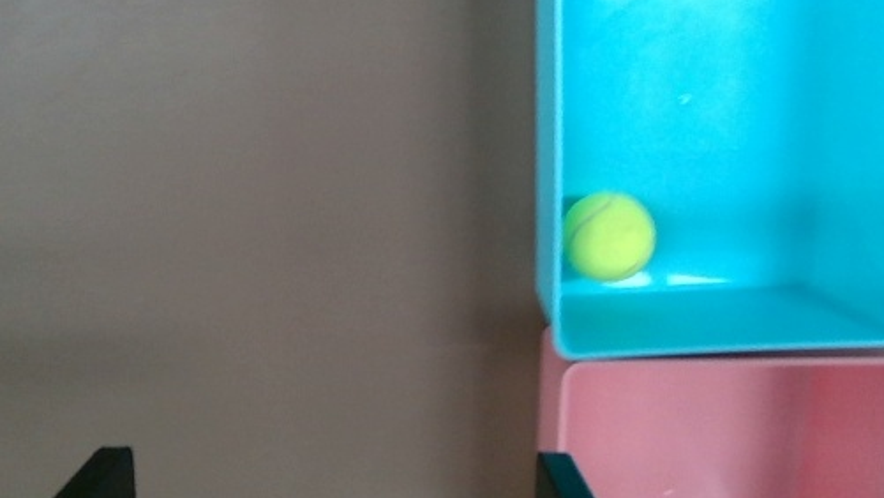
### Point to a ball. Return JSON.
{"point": [607, 237]}

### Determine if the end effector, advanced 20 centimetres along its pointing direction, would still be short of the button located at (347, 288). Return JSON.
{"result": null}

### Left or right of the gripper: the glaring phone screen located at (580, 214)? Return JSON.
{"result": null}

